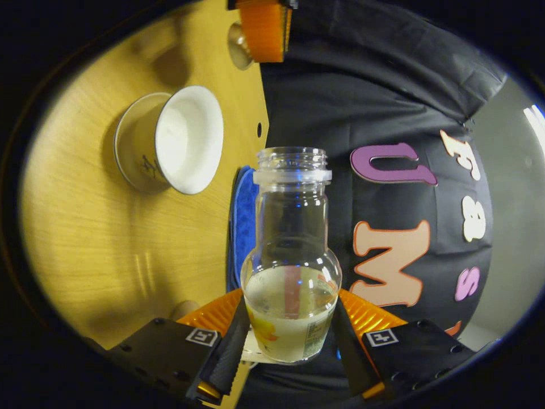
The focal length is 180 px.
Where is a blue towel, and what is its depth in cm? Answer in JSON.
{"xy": [242, 217], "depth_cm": 35.9}
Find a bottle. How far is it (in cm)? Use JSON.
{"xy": [290, 268], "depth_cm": 9.2}
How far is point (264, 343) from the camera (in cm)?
10.0
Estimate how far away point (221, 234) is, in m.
0.313
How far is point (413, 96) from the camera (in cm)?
69.5
